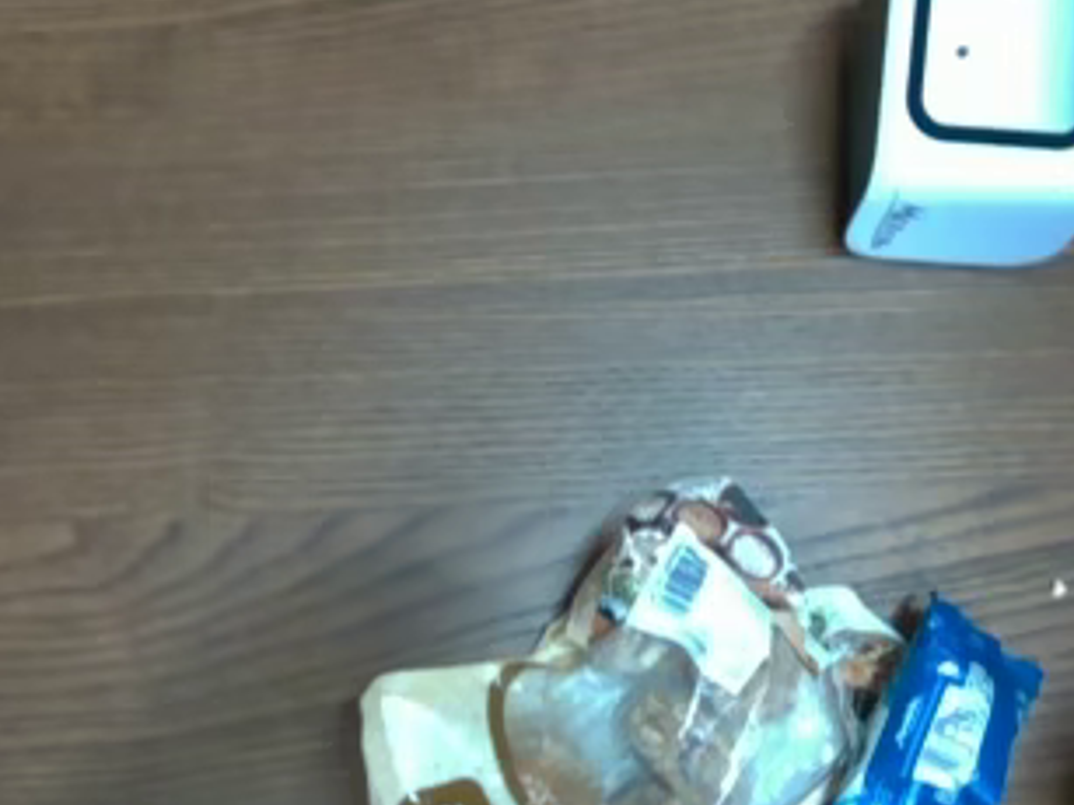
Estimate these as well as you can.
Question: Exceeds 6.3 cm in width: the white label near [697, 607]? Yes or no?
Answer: No

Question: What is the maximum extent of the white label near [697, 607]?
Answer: 4.9 cm

